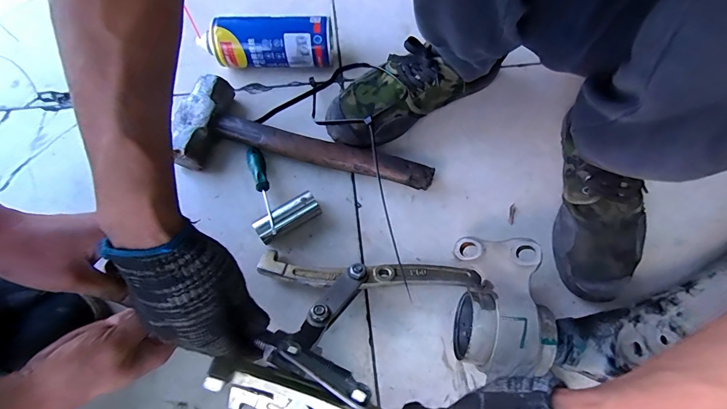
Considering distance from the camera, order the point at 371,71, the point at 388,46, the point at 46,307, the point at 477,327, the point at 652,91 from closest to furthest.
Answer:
1. the point at 652,91
2. the point at 477,327
3. the point at 46,307
4. the point at 371,71
5. the point at 388,46

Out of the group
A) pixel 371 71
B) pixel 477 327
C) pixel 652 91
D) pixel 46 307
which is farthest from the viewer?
pixel 371 71

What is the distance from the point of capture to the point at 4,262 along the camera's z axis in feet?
1.01

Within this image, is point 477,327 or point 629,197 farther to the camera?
point 629,197

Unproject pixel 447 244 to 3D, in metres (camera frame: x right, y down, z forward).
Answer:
(0.108, 0.050, 0.454)

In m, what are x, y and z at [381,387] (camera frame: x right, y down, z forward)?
(0.021, 0.203, 0.392)

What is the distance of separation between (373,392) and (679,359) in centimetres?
28.2

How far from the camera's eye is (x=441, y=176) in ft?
1.59

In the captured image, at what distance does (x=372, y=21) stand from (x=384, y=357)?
503mm

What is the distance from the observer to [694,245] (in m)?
0.45

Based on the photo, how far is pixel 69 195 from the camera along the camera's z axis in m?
0.48

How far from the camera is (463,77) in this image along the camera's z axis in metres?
0.44

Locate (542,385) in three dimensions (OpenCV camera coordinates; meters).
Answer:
(0.118, 0.119, 0.228)

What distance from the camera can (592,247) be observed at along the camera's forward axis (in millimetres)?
392

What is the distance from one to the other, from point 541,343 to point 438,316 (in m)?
0.12

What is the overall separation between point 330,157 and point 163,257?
9.42 inches

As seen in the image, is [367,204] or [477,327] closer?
[477,327]

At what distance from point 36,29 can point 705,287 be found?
101.4 centimetres

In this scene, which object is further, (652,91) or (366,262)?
(366,262)

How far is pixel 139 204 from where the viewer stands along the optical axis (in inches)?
10.13

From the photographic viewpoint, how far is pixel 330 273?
420 mm

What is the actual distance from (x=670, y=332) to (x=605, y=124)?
0.801 feet

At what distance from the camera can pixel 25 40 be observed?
61.2 cm
